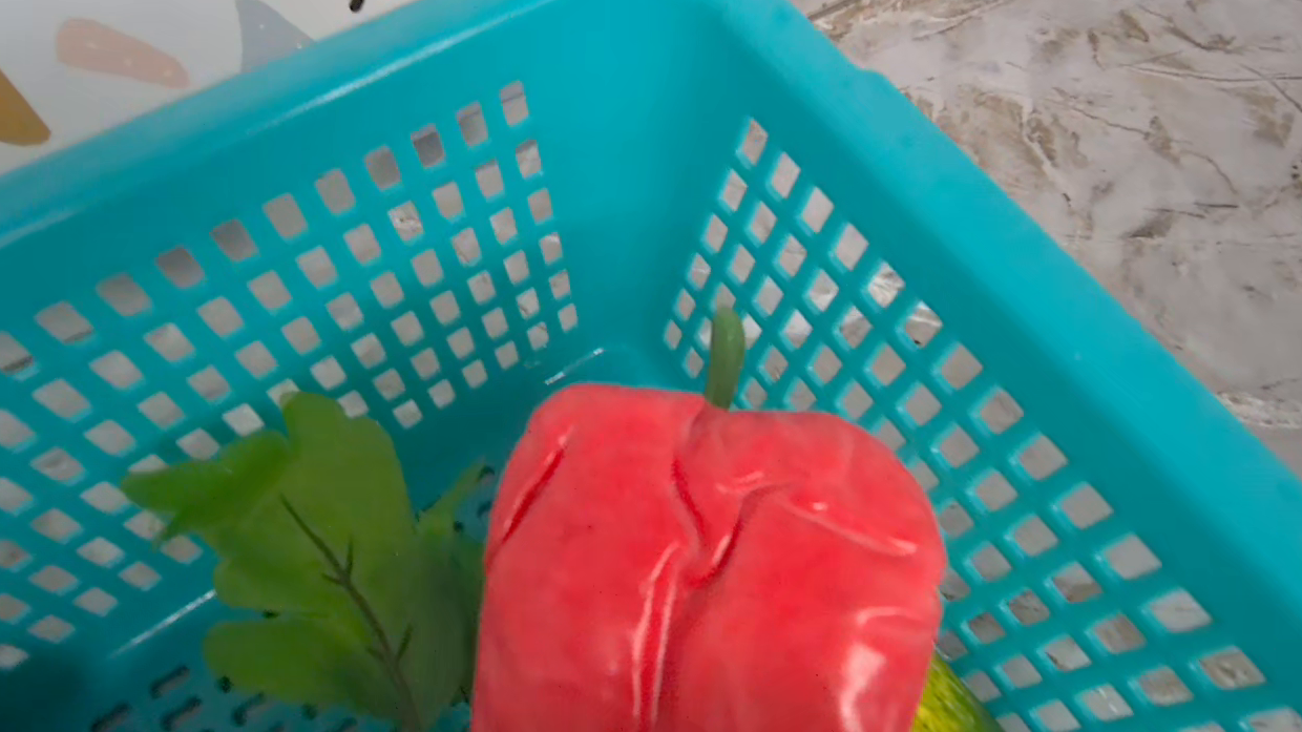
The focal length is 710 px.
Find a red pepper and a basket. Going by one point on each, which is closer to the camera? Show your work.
Red pepper: pixel (716, 557), depth ~ 7.8 cm
Basket: pixel (450, 215), depth ~ 16.5 cm
Comparison: 7.8 < 16.5
Answer: red pepper
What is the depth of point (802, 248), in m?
0.167
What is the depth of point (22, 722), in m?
0.173
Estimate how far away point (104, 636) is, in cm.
17.7
